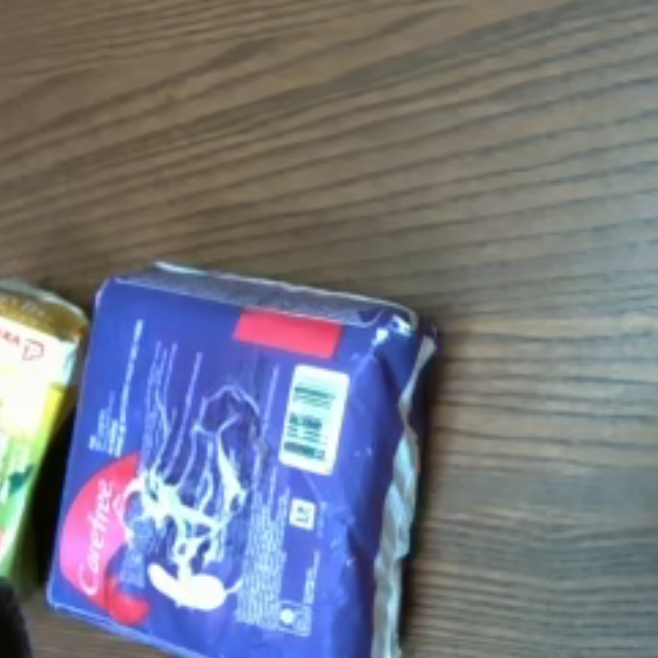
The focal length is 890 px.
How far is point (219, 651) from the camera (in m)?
0.29
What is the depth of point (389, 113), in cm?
34.4
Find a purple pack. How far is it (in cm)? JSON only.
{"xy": [236, 509], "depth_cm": 29.0}
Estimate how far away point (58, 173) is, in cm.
39.9
